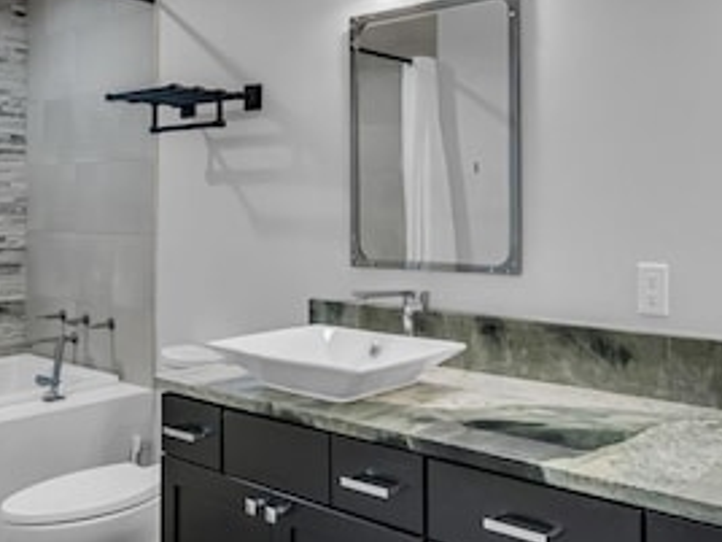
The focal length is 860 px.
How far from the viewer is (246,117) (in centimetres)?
313

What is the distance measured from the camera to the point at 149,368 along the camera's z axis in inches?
144

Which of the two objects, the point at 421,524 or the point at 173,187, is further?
the point at 173,187

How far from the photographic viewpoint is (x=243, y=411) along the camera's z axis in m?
2.19

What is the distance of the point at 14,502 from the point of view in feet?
9.43

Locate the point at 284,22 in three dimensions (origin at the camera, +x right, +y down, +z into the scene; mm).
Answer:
(-254, -853, 2941)

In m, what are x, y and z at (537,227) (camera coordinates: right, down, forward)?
(0.48, -0.12, 2.26)

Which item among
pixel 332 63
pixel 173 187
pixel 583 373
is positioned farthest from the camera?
pixel 173 187

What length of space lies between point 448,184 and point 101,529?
58.2 inches

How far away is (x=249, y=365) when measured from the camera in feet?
7.19

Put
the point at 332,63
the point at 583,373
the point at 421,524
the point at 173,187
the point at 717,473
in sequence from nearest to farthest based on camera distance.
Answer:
1. the point at 717,473
2. the point at 421,524
3. the point at 583,373
4. the point at 332,63
5. the point at 173,187

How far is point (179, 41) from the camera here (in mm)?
3415

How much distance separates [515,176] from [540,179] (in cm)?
7

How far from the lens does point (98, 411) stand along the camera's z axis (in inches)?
140

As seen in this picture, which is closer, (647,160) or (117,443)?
(647,160)

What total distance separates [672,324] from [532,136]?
2.06 ft

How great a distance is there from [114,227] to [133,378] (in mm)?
638

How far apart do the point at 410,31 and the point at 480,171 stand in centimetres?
50

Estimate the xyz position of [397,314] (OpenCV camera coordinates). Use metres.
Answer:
(0.12, 0.12, 2.61)

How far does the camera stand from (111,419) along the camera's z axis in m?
3.59

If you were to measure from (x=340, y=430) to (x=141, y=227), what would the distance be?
199 centimetres

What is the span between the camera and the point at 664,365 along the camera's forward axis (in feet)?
6.43

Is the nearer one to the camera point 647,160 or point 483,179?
point 647,160
